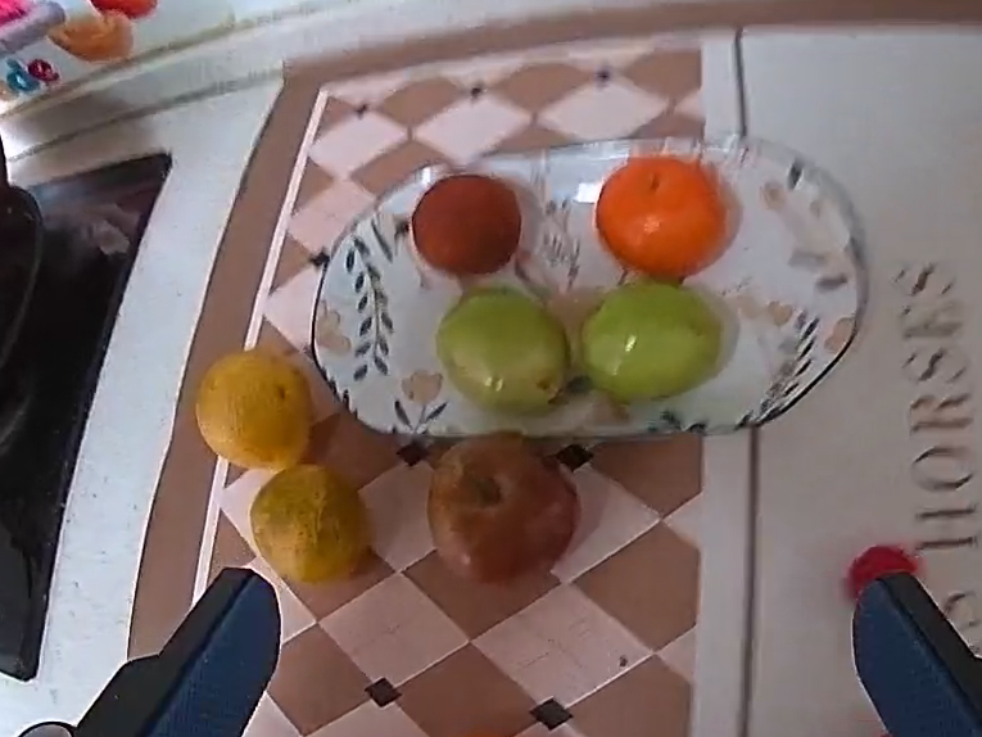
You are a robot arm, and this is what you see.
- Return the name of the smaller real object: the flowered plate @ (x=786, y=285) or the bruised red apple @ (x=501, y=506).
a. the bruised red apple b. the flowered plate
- a
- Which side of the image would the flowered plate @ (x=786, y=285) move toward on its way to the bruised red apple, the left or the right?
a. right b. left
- b
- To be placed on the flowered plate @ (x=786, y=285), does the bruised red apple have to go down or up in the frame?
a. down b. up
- b
